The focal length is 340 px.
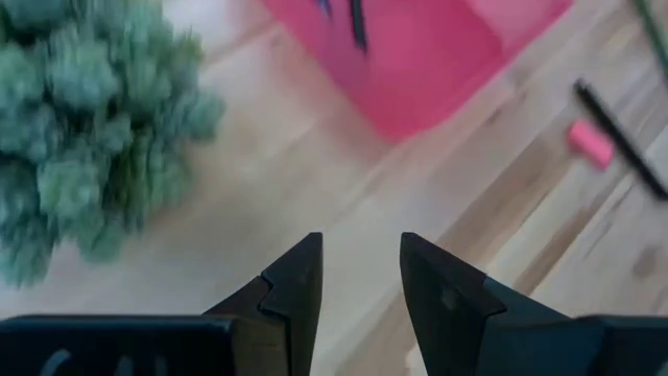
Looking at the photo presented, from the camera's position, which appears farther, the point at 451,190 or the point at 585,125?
the point at 585,125

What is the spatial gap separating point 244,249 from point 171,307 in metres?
0.061

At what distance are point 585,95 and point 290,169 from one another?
11.89 inches

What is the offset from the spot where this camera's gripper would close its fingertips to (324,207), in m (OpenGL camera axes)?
(-0.020, 0.007, -0.153)

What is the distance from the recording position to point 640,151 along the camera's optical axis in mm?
334

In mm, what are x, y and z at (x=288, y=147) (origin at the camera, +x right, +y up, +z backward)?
(-38, 34, -267)

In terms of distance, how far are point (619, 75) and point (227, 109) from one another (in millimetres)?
395

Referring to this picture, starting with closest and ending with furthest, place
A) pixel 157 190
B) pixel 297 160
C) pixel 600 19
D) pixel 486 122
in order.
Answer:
pixel 157 190 < pixel 297 160 < pixel 486 122 < pixel 600 19

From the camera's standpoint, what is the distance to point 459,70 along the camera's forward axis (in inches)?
12.32

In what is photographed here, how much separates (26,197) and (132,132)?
4.5 cm

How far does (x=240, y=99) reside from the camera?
26.7 centimetres

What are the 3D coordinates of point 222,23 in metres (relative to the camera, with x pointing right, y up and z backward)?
(-0.094, 0.138, -0.277)

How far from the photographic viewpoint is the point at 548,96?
327 millimetres

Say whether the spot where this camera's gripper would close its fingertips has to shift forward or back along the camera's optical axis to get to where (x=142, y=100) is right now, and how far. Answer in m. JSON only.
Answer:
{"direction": "forward", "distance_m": 0.032}

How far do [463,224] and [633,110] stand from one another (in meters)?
0.235

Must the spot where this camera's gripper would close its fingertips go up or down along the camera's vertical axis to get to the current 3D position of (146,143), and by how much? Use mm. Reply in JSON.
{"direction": "up", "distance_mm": 40}

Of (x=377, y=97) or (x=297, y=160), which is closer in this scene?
(x=297, y=160)

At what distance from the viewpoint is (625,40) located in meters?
0.362

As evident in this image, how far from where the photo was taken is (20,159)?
0.421 feet

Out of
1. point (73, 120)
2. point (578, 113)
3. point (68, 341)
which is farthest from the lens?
point (578, 113)

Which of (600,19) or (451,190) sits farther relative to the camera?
(600,19)

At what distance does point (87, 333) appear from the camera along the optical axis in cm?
3.4

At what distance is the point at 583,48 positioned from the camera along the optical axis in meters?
0.348

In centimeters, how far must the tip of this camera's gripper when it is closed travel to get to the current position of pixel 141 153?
11.0

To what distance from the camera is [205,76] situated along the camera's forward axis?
265 millimetres

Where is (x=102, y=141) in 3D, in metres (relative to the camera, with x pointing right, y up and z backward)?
(-0.093, 0.020, -0.134)

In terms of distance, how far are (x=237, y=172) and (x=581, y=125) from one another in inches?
12.60
